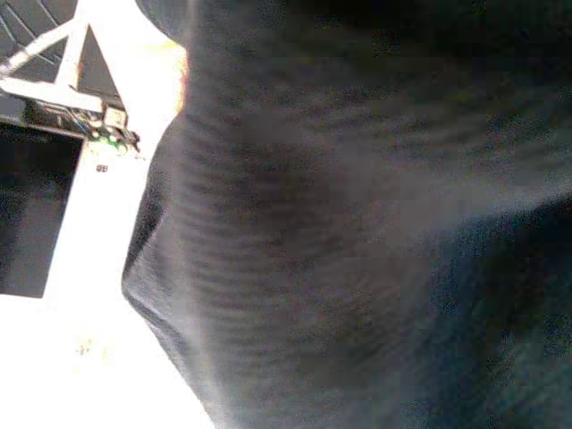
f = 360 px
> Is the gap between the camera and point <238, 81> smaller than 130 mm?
yes
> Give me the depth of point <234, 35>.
71 mm
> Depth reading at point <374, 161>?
69 mm
